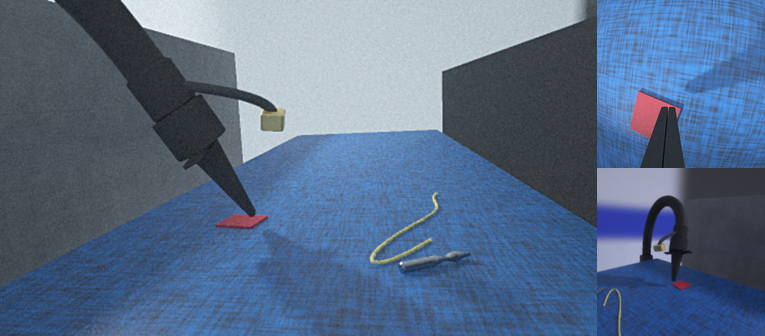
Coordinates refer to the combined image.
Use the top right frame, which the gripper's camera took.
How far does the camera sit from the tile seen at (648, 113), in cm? 15.8 centimetres
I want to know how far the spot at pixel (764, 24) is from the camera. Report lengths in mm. 121 millimetres
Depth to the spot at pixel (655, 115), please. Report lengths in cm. 15.6 centimetres
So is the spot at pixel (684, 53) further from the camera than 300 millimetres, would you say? no
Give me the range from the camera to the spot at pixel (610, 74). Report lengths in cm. 17.0 centimetres
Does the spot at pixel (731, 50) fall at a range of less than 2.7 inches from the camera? no
